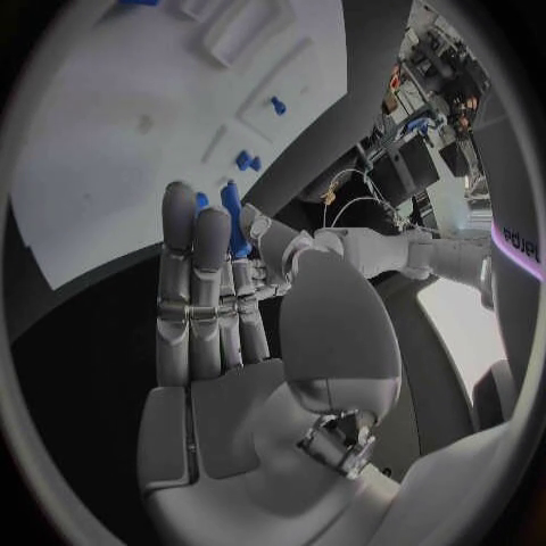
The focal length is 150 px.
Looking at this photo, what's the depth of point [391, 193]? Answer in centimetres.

Approx. 88.2 cm

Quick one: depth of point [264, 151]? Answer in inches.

Approx. 9.7 in

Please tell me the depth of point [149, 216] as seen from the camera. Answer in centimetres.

Approx. 18.1 cm

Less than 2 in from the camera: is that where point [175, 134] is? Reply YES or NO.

NO

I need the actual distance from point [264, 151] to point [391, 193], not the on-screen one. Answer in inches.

Approx. 46.1 in

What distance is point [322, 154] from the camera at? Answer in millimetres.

Approx. 419 mm

